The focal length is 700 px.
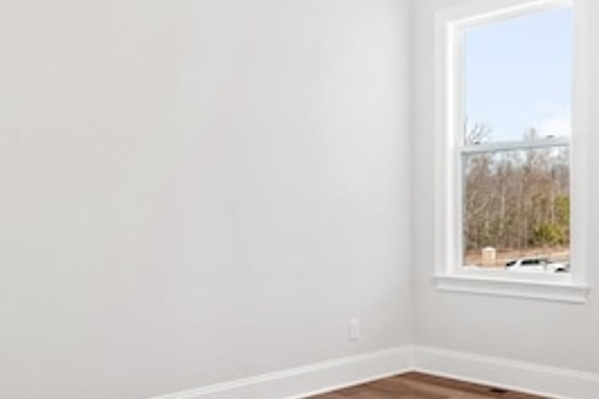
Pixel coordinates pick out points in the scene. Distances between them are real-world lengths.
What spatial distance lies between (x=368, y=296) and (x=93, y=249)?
1.93 metres

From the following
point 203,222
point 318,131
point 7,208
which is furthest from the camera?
point 318,131

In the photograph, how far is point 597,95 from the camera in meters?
3.81

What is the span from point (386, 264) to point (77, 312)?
2139 mm

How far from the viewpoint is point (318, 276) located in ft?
13.4

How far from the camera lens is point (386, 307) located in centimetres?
451

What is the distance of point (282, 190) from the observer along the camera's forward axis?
3895 millimetres

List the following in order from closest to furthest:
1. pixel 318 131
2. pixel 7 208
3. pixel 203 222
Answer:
1. pixel 7 208
2. pixel 203 222
3. pixel 318 131

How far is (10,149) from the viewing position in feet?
9.21

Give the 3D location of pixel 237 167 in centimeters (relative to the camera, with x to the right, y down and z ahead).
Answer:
(-32, -16, 366)

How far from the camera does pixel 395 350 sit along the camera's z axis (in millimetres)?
4545

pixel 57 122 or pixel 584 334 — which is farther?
pixel 584 334

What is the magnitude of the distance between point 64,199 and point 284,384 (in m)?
1.63

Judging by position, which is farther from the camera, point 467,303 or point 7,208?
point 467,303

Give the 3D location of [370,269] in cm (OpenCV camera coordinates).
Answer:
(44, 44, 441)

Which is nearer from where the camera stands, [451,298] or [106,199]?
[106,199]

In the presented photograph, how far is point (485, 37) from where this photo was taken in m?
4.45

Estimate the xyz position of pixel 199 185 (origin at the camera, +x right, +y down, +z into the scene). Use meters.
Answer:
(-0.50, -0.07, 3.47)

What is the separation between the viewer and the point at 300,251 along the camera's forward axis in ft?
13.1

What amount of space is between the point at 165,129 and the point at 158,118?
62mm

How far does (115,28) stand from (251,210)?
1155 millimetres

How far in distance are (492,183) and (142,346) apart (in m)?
2.40

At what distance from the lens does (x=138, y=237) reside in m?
3.21
